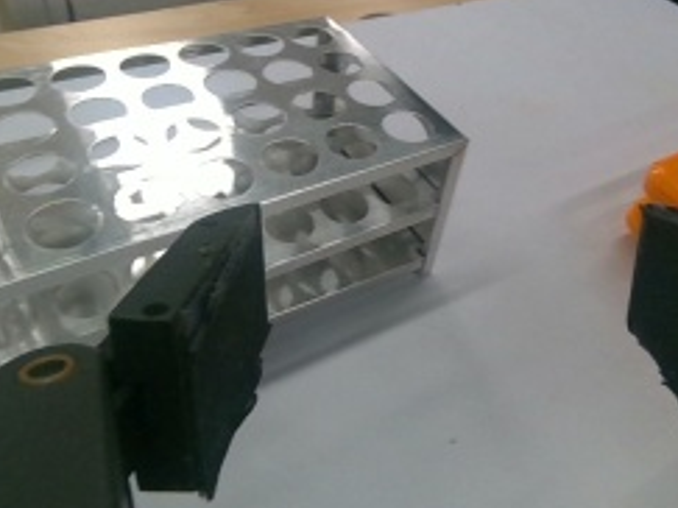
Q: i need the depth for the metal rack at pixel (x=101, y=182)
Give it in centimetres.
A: 18.3 centimetres.
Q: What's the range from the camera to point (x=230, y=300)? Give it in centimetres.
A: 8.3 centimetres.
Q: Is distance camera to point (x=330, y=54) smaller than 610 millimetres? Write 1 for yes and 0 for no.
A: 1
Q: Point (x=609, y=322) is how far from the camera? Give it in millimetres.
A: 255 millimetres.
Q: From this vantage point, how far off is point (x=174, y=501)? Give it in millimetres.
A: 195 millimetres.
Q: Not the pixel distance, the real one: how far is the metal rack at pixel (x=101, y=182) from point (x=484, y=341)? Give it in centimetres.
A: 15.3 centimetres.
